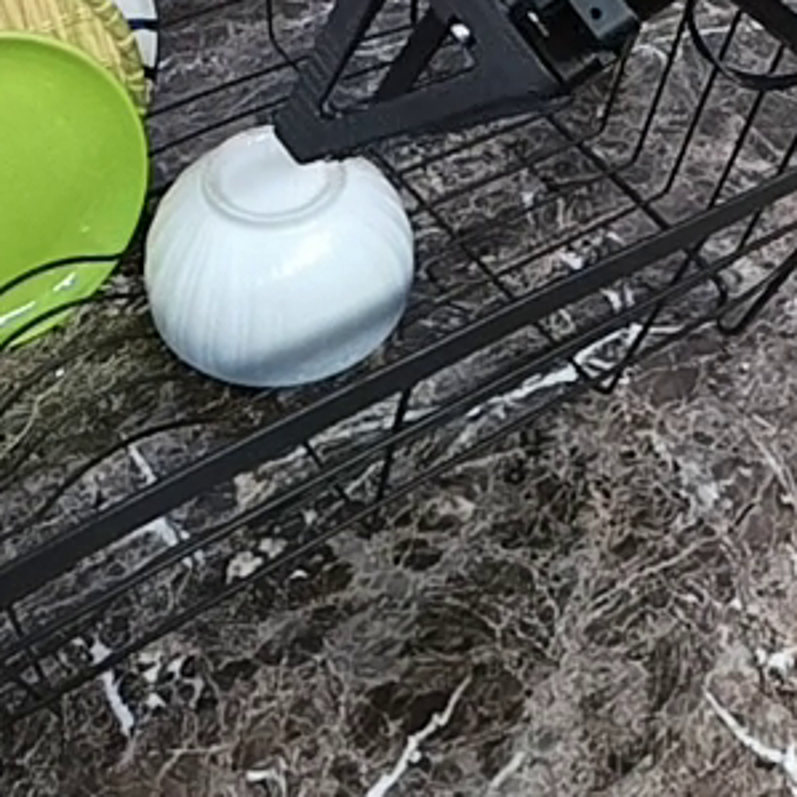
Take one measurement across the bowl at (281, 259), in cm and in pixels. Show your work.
Physical span ≈ 10.7 cm
Edge pixels: (156, 224), (403, 308)
Span in the image = sqrt((403 - 156)^2 + (308 - 224)^2) = 261 px
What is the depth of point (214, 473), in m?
0.21
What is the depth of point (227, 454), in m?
0.21
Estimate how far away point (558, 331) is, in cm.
42.6
